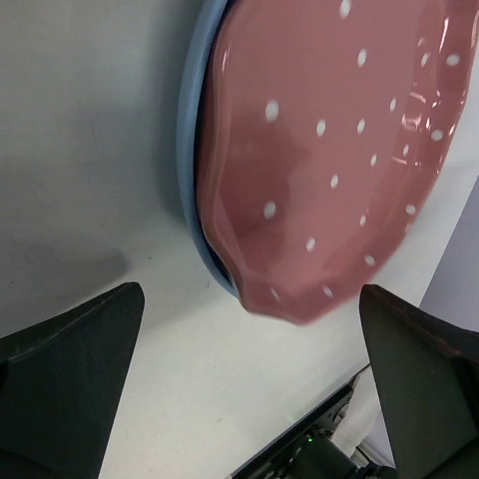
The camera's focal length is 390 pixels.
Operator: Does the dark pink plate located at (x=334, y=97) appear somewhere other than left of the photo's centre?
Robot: yes
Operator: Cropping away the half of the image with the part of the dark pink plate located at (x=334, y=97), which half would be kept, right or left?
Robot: left
